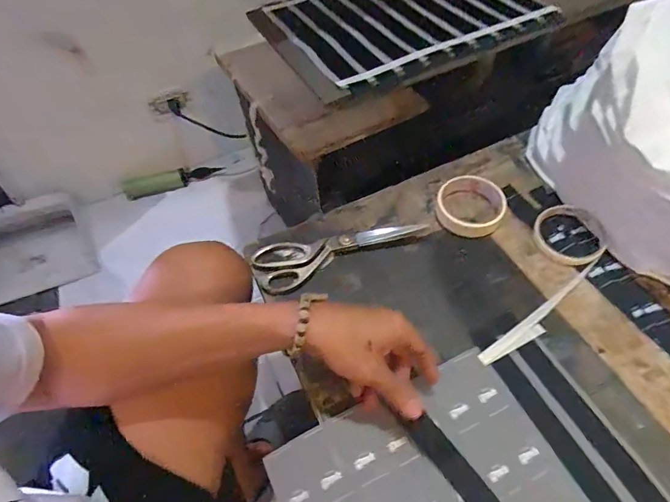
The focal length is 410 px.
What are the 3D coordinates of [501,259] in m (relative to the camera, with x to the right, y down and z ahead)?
(0.215, 0.012, 0.530)

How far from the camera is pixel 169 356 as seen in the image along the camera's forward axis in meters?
0.354

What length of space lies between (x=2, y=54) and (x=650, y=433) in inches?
53.75

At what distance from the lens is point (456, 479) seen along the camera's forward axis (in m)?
0.382

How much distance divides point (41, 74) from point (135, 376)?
0.966 meters

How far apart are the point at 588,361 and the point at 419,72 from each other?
15.46 inches

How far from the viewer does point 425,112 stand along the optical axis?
0.655 metres

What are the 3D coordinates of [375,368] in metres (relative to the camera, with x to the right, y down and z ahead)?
(0.036, 0.104, 0.359)

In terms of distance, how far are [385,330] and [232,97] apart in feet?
2.791

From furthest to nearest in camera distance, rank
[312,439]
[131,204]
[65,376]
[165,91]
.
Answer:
[131,204] > [165,91] > [312,439] > [65,376]

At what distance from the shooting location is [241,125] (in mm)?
1112

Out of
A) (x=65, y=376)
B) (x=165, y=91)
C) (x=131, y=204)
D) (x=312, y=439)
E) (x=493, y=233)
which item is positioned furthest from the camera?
(x=131, y=204)

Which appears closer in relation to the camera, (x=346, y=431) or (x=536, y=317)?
(x=346, y=431)

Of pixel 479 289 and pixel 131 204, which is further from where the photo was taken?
pixel 131 204

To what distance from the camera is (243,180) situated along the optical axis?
113.8cm

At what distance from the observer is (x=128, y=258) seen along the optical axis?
1.173 metres

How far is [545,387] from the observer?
1.428 feet

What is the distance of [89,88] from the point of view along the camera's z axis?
3.233 ft

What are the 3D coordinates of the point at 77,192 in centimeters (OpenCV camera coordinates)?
(-70.6, -16.0, 111.8)

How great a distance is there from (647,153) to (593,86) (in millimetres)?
163

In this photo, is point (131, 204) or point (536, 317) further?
point (131, 204)

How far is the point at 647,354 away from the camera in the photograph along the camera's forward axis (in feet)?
1.484

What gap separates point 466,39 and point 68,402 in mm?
588
